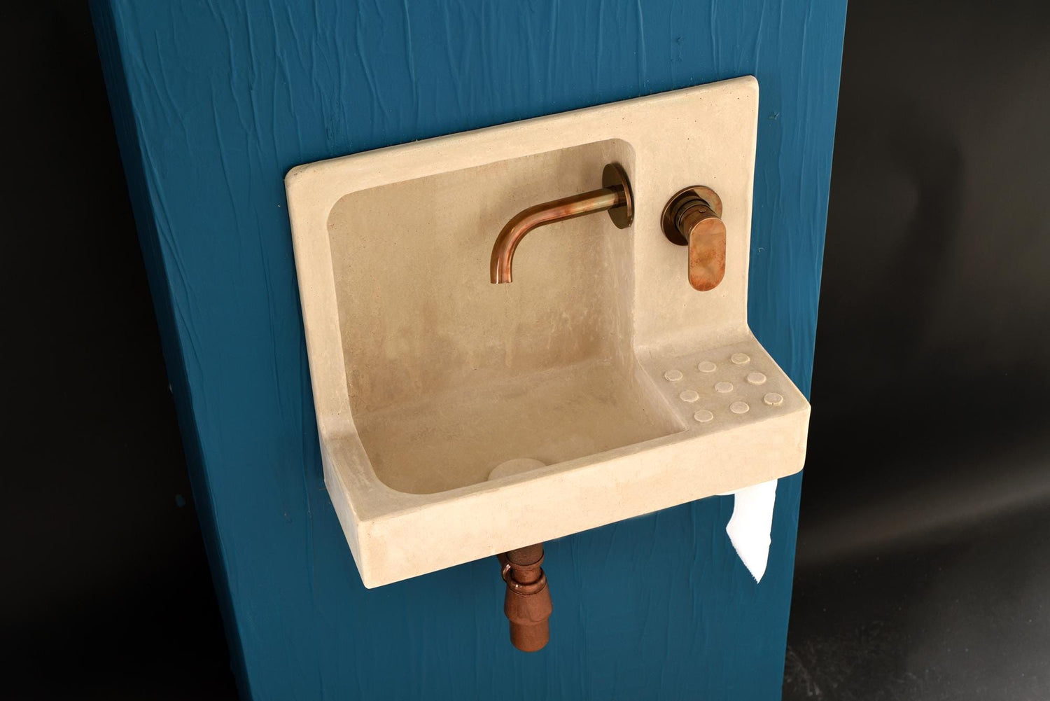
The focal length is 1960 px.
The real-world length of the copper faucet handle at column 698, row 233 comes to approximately 0.09 meters.
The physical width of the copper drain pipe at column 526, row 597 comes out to 0.04 meters.
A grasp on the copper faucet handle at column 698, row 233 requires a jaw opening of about 0.05 meters.
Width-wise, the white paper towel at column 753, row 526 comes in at 0.04 meters.
